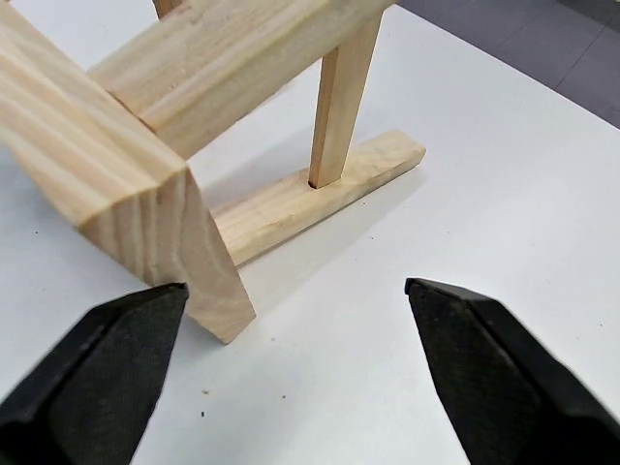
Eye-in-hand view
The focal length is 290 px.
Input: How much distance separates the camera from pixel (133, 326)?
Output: 7.0 cm
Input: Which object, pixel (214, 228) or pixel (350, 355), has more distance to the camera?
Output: Pixel (350, 355)
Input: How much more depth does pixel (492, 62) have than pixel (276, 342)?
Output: 16.0 cm
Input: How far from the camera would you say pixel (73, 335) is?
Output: 6.1 cm
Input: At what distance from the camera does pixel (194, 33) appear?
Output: 10.1 cm
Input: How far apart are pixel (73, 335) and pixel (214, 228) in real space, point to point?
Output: 5.0 cm
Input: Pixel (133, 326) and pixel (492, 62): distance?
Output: 44.9 cm
